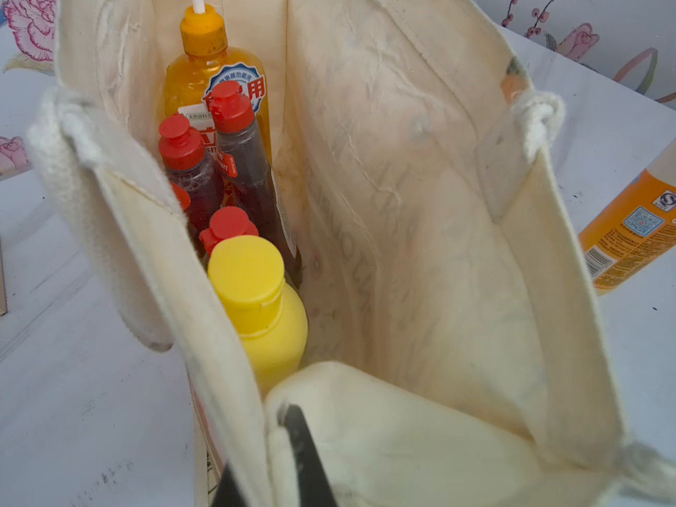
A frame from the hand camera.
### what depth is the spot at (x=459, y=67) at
Along the camera's viewing axis, the spot at (x=459, y=67) is 16.6 centimeters out.

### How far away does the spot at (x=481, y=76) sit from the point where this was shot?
The z-distance from the camera to the spot at (x=481, y=76) is 15.6 centimeters.

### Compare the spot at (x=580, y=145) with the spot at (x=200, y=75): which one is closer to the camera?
Checking the spot at (x=580, y=145) against the spot at (x=200, y=75), the one with less depth is the spot at (x=200, y=75).

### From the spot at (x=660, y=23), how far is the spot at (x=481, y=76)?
distance from the spot at (x=660, y=23) to the spot at (x=481, y=76) is roughly 67.4 centimeters

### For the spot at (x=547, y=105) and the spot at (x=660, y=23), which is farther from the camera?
Comparing the spot at (x=660, y=23) and the spot at (x=547, y=105), the more distant object is the spot at (x=660, y=23).

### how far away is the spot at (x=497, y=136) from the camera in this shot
The spot at (x=497, y=136) appears at a camera distance of 14.5 centimeters.

